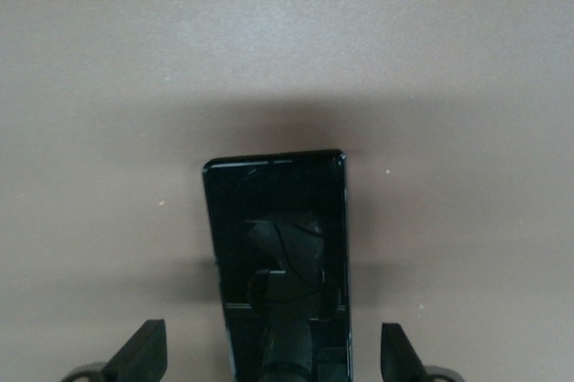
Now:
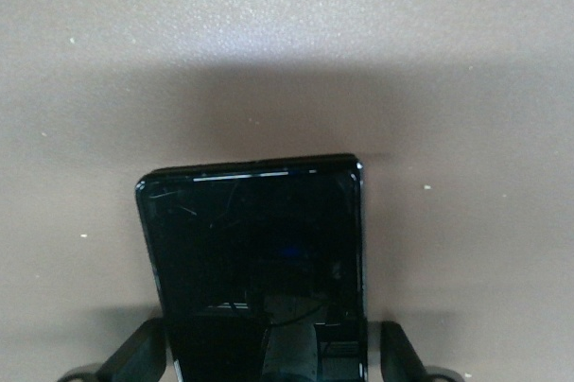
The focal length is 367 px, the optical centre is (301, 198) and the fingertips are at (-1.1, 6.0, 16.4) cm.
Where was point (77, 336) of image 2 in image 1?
[150, 283]
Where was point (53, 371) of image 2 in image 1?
[127, 321]
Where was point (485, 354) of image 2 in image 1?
[432, 292]
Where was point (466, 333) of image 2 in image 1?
[418, 278]
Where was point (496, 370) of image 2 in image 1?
[441, 303]
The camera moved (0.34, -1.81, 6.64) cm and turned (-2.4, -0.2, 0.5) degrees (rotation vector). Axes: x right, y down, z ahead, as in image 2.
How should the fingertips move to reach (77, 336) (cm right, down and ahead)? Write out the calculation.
Same point in image 1: (150, 283)
Lens distortion: small
Without the rotation = (150, 283) rotated by (2.4, 0.2, -0.5) degrees = (153, 268)
Disparity in x = 153 - 77 = 76 px
Pixels from centre = 153 - 301 = -148 px
Depth = (focal length × move right - pixels from centre × move ahead) / disparity = (367 × 0.34 - (-148) × 6.64) / 76 = (124.78 - (-982.72)) / 76 = 1107.5 / 76 = 14.6 cm
Right of the camera = (x - centre x) × depth / focal length = (77 - 301) × 14.6 / 367 = -8.9 cm
Down from the camera = (y - centre y) × depth / focal length = (336 - 198) × 14.6 / 367 = 5.5 cm
Offset = (right, down, depth) - fingertips = (-8.9, 5.5, 14.6) - (-1.1, 6.0, 16.4) = (-7.8, -0.5, -1.8) cm
Between the fingers? no
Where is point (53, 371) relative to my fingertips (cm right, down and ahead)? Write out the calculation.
Same point in image 1: (127, 321)
Lens distortion: small
Without the rotation = (127, 321) rotated by (2.4, 0.2, -0.5) degrees = (132, 305)
Disparity in x = 132 - 53 = 79 px
Pixels from centre = 132 - 301 = -169 px
Depth = (focal length × move right - pixels from centre × move ahead) / disparity = (367 × 0.34 - (-169) × 6.64) / 79 = (124.78 - (-1122.16)) / 79 = 1246.94 / 79 = 15.8 cm
Right of the camera = (x - centre x) × depth / focal length = (53 - 301) × 15.8 / 367 = -10.7 cm
Down from the camera = (y - centre y) × depth / focal length = (371 - 198) × 15.8 / 367 = 7.4 cm
Offset = (right, down, depth) - fingertips = (-10.7, 7.4, 15.8) - (-1.1, 6.0, 16.4) = (-9.6, 1.4, -0.6) cm
Between the fingers? no
